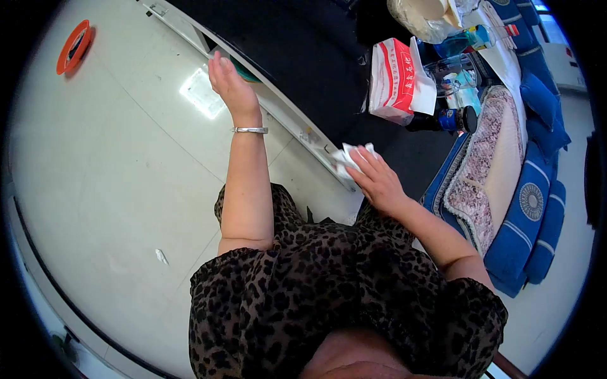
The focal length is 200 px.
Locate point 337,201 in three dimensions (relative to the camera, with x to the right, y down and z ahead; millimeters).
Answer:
(147, 100, 843)

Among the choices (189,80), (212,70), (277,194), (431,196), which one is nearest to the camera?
(212,70)

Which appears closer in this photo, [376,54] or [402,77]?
[402,77]

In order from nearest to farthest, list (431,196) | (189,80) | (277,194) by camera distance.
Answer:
(277,194) < (189,80) < (431,196)

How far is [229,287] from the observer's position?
20.7cm

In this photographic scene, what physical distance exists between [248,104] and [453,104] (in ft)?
1.709

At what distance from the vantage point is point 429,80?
251 millimetres

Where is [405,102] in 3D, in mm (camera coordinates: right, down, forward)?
(178, -135, 288)

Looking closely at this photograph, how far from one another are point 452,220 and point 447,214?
0.115ft

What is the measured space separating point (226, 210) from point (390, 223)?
1.446 feet

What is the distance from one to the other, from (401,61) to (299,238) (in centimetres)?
37.1

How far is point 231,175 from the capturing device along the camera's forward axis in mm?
305

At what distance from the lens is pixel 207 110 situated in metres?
0.647

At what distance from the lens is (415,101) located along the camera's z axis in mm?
277

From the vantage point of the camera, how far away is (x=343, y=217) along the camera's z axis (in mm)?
858

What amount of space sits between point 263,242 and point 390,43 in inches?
17.32

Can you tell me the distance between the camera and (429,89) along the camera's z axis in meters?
0.258

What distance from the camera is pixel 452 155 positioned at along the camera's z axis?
0.818 metres

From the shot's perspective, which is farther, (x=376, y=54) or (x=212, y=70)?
(x=376, y=54)

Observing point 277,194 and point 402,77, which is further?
point 277,194

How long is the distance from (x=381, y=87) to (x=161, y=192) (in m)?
0.837

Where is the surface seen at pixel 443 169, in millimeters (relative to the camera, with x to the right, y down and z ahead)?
(722, -50, 813)

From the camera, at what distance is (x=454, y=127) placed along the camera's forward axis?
34.3 centimetres
